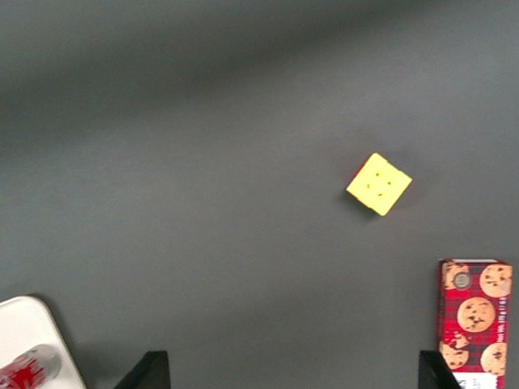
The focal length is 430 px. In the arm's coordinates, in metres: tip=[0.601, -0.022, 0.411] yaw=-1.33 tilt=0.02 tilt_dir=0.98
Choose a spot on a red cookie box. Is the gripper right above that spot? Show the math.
Red cookie box: pixel (473, 285)
Where the gripper would land: (315, 217)
Gap right in the image ≈ 0.202 m
Gap up in the image ≈ -0.086 m
Image right, in the arm's axes = (cos(yaw), sin(yaw)) = (cos(-1.33), sin(-1.33)) = (0.238, -0.971)
Image up, in the arm's axes = (-sin(yaw), cos(yaw)) = (0.971, 0.238)
Move = gap right × image right + gap up × image up = 0.202 × (0.238, -0.971) + (-0.086) × (0.971, 0.238) = (-0.035, -0.217) m
Target = tip + move = (0.601, -0.022) + (-0.035, -0.217) = (0.566, -0.239) m
Length of the move = √((-0.035)² + (-0.217)²) = 0.220 m
Lined up (within 0.02 m)? 0.220 ≥ 0.02, so no
